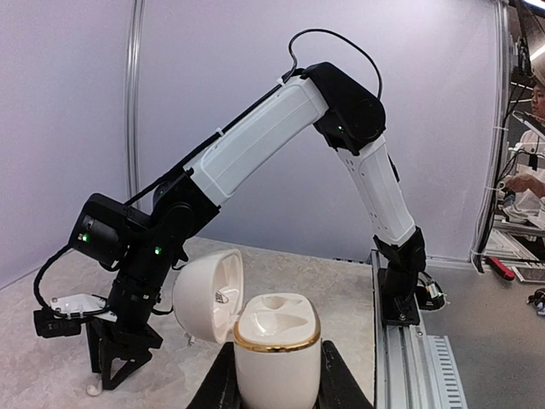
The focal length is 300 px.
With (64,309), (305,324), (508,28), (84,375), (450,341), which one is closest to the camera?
(305,324)

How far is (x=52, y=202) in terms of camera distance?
601 millimetres

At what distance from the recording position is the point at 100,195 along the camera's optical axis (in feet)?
0.981

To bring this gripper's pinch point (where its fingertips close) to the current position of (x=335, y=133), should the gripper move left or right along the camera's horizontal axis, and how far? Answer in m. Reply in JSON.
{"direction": "right", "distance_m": 0.079}

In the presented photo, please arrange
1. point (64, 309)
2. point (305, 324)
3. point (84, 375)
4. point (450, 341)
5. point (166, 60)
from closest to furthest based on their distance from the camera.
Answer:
point (305, 324)
point (64, 309)
point (84, 375)
point (450, 341)
point (166, 60)

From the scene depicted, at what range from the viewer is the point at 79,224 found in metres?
0.273

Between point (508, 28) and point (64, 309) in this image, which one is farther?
point (508, 28)

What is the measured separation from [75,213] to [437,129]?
942 millimetres

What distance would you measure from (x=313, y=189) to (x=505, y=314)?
1.781 ft

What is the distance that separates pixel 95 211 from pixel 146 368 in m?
0.225

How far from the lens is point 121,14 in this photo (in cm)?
69.2

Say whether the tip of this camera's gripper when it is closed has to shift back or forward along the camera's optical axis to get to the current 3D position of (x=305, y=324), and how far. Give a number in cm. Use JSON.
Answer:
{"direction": "back", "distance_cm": 2.5}

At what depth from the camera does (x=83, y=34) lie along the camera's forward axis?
0.586 m

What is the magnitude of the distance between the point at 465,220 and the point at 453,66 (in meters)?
0.389

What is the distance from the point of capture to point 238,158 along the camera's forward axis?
0.319 m

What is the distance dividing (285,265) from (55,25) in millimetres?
803

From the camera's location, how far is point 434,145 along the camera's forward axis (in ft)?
2.125

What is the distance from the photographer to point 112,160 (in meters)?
0.802

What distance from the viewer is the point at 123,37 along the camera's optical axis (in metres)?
0.731

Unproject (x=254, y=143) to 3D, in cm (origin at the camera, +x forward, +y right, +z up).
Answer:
(31.9, -2.1, 6.6)

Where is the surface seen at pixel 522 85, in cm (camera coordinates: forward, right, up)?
(50.9, 60.0, 28.8)

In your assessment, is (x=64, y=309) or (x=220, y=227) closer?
(x=64, y=309)

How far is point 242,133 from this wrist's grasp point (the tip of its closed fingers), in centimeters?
25.5

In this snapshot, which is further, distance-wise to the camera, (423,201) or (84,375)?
(423,201)

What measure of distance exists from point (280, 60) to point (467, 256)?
707mm

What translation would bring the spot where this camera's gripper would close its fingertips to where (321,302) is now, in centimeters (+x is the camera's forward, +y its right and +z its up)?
(44.0, 8.8, -12.9)

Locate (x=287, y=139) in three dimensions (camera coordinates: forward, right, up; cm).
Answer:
(32.8, 1.5, 7.3)
